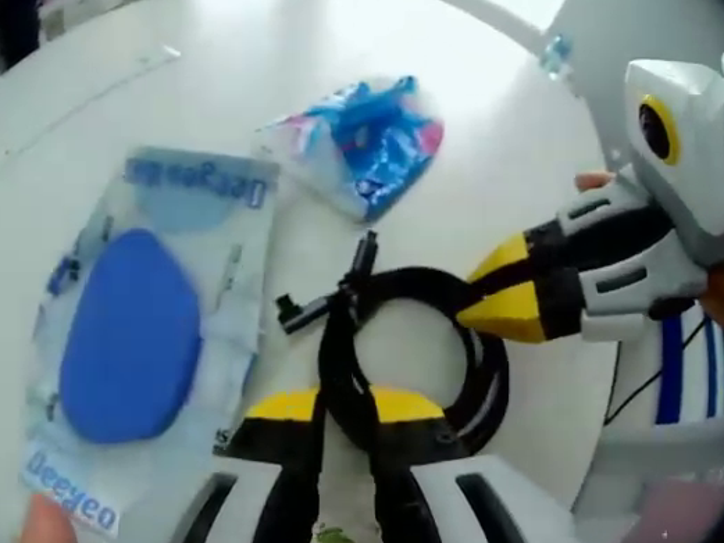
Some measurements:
closest to cam between point (567, 236) and point (469, 114)?
point (567, 236)

Does the camera see point (520, 327) from a shorter distance than point (305, 229)?
yes

Does point (513, 364) lie beyond 7 cm of the camera?
yes

Distance of point (182, 250) from the lens? Report lengths in cm.
12 cm

At what distance from the camera does point (352, 292) appear? Report lengths in cm.
14 cm

